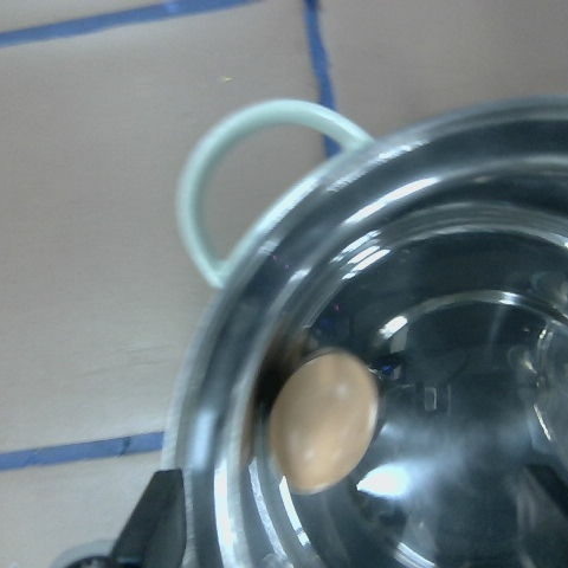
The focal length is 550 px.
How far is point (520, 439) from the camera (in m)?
0.28
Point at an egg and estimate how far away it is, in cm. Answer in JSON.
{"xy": [323, 413], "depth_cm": 24.2}
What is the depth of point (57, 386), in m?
0.34
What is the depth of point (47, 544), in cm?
33.1
